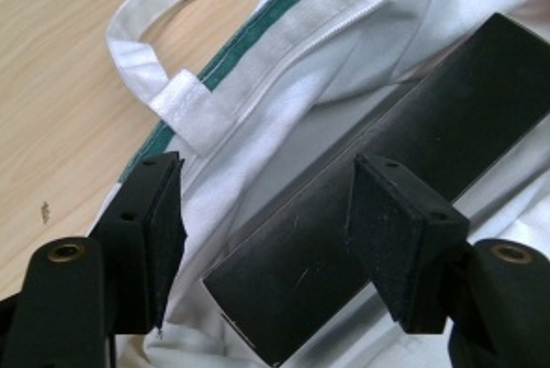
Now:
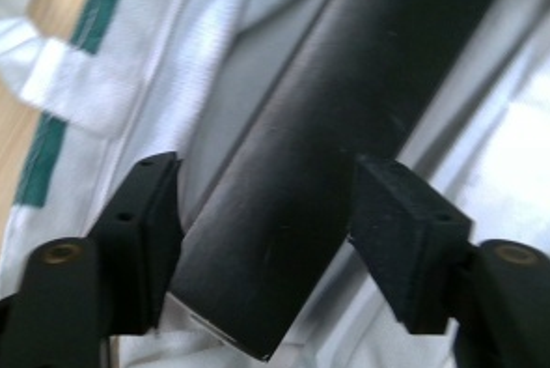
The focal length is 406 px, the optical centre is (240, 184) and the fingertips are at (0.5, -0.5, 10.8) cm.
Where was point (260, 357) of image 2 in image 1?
[270, 363]
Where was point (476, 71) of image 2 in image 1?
[496, 188]
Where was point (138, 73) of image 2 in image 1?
[236, 113]
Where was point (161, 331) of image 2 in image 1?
[184, 325]
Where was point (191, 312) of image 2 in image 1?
[219, 313]
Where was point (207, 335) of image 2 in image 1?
[218, 342]
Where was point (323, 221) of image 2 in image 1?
[351, 265]
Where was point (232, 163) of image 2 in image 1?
[287, 202]
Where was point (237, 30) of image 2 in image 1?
[313, 103]
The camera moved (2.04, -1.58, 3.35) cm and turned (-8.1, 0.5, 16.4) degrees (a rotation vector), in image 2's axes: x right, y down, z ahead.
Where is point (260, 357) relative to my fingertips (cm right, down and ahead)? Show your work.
Same point in image 1: (270, 363)
Lens distortion: small
With the camera's turn undone = (270, 363) rotated by (8.1, -0.5, -16.4) degrees = (304, 284)
Parallax in y = 284 − 357 = -73 px
Pixels from centre = 284 − 184 = 100 px
Depth = (focal length × move down − pixels from centre × move ahead) ÷ parallax = (406 × (-1.58) − 100 × 3.35) ÷ (-73) = (-641.48 − 335) ÷ (-73) = -976.48 ÷ (-73) = 13.4 cm
Right of the camera = (x − centre x) × depth ÷ focal length = (260 − 240) × 13.4 ÷ 406 = 0.7 cm
Down from the camera = (y − centre y) × depth ÷ focal length = (357 − 184) × 13.4 ÷ 406 = 5.7 cm
Offset = (right, down, depth) − fingertips = (0.7, 5.7, 13.4) − (0.5, -0.5, 10.8) = (0.2, 6.2, 2.6) cm
Would the fingertips close on that exact spot? no
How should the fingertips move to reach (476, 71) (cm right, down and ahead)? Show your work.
Same point in image 1: (496, 188)
Lens distortion: small
With the camera's turn undone = (496, 188) rotated by (8.1, -0.5, -16.4) degrees = (479, 58)
Parallax in y = 58 − 71 = -13 px
Pixels from centre = 58 − 184 = -126 px
Depth = (focal length × move down − pixels from centre × move ahead) ÷ parallax = (406 × (-1.58) − (-126) × 3.35) ÷ (-13) = (-641.48 − (-422.1)) ÷ (-13) = -219.38 ÷ (-13) = 16.9 cm
Right of the camera = (x − centre x) × depth ÷ focal length = (476 − 240) × 16.9 ÷ 406 = 9.8 cm
Down from the camera = (y − centre y) × depth ÷ focal length = (71 − 184) × 16.9 ÷ 406 = -4.7 cm
Offset = (right, down, depth) − fingertips = (9.8, -4.7, 16.9) − (0.5, -0.5, 10.8) = (9.3, -4.2, 6.1) cm
Would the fingertips close on that exact spot? no
